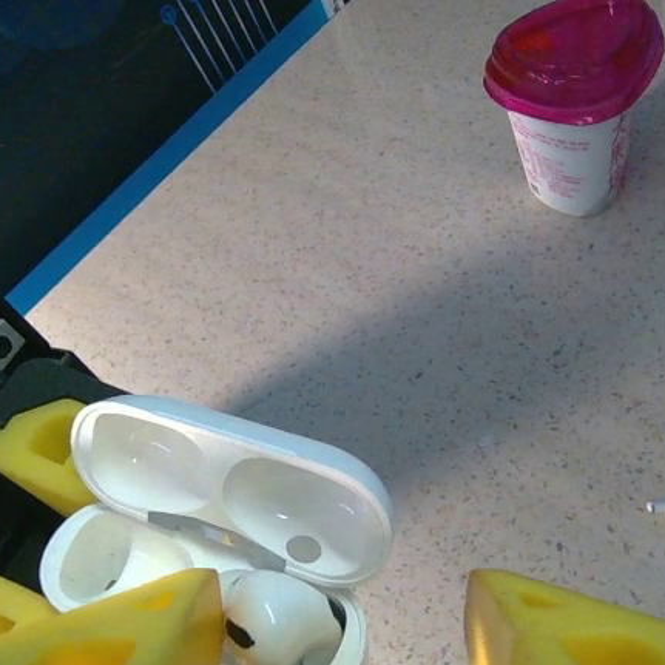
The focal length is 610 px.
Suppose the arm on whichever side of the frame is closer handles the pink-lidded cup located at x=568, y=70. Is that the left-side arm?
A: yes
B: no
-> B: no
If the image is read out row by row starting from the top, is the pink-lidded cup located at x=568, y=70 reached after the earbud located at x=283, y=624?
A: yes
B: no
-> B: no
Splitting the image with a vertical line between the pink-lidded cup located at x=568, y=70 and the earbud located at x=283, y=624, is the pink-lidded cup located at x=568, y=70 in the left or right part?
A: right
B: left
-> A: right
